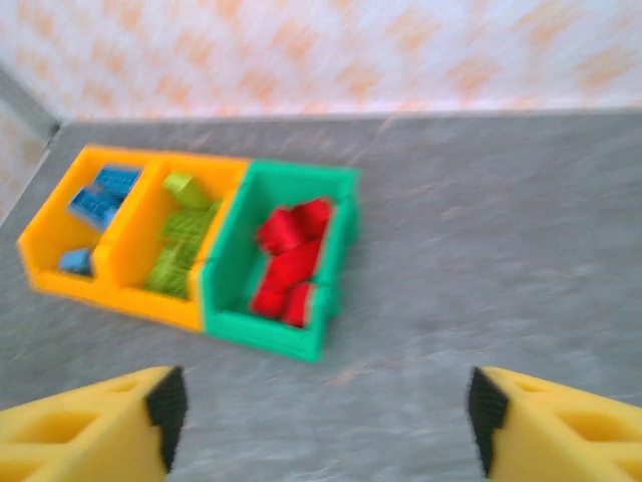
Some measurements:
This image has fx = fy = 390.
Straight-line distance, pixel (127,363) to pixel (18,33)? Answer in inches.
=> 19.8
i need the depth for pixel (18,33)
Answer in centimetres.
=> 56.0
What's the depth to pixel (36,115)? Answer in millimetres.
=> 681
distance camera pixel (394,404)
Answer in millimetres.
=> 351
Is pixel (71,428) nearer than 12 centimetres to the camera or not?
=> Yes.
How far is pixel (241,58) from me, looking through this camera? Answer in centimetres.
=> 52.6
